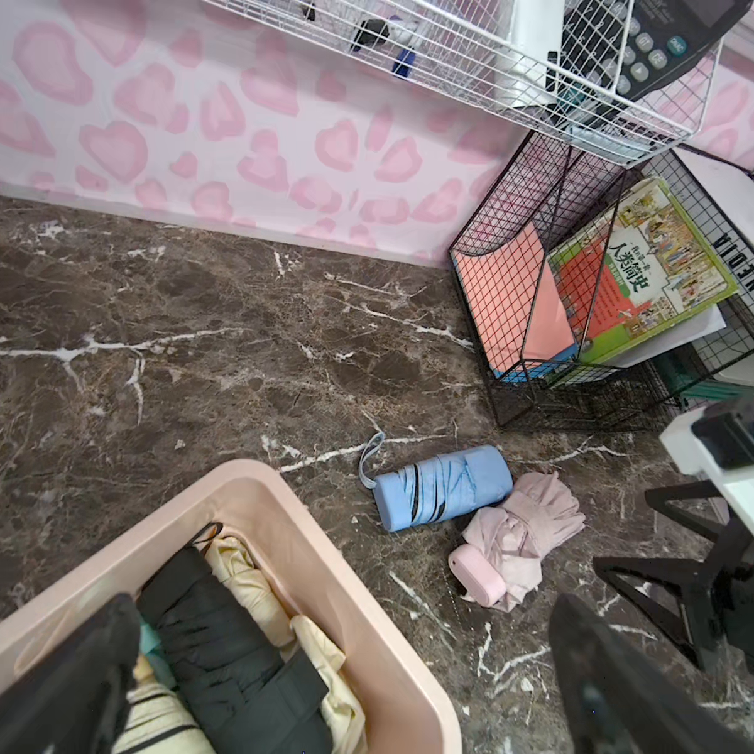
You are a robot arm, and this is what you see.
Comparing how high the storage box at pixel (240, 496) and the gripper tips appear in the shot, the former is higher.
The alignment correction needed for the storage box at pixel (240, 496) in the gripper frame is 7.0cm left and 11.4cm down.
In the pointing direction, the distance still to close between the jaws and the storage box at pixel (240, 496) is 16.5cm.
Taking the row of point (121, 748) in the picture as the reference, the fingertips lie above it.
